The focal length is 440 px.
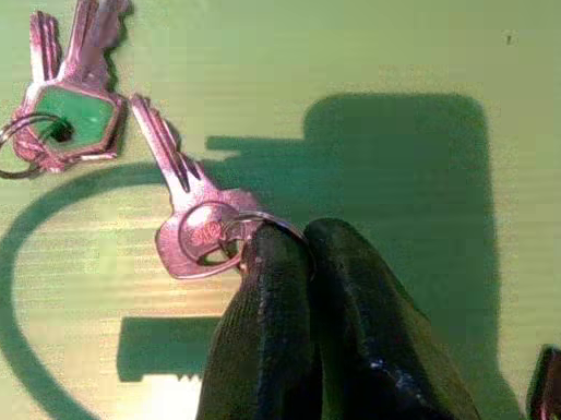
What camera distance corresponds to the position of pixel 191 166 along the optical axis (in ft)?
0.386

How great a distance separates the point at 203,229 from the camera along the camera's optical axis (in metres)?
0.107

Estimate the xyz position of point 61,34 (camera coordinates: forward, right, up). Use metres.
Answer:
(0.107, -0.053, 0.043)

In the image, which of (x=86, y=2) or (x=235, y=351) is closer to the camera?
(x=235, y=351)

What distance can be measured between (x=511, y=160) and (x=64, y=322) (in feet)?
0.416

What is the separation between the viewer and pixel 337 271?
7.3cm

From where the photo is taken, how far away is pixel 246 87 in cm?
11.6

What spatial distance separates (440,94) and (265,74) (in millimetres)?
47

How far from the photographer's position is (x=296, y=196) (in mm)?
118

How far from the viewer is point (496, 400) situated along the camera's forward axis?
104 mm

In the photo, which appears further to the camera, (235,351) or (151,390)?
(151,390)

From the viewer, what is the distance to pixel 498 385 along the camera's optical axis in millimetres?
104

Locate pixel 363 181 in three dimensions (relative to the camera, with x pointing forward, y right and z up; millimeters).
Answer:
(123, 23, 8)

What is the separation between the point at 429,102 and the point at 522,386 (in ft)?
0.241

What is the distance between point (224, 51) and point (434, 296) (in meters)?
0.086

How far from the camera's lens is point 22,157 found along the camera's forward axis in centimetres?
10.6

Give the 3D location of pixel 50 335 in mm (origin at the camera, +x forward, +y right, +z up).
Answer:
(111, -59, -32)

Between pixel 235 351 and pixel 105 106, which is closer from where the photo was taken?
pixel 235 351

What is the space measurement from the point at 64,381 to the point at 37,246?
3.5cm

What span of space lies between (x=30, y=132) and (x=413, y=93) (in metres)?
0.099

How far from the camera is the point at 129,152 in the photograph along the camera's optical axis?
0.391 feet
